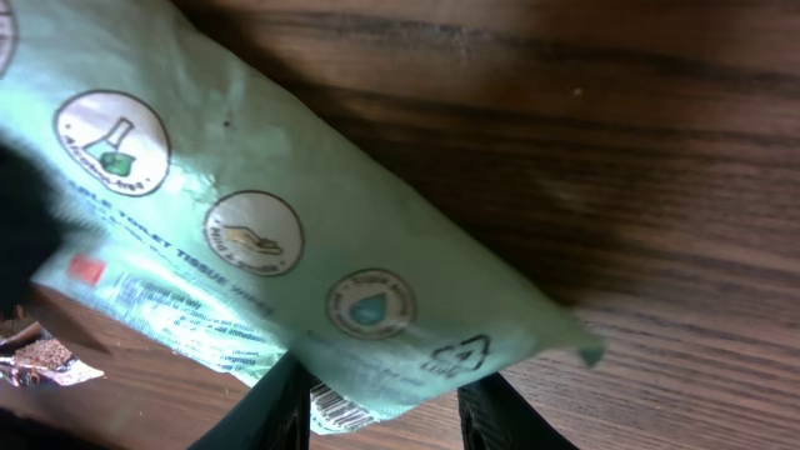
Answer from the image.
Query: Between the green packet at pixel (279, 251) and the barcode at pixel (343, 414), which lies closer to the gripper fingers? Tell me briefly.
Result: The nearer one: the barcode.
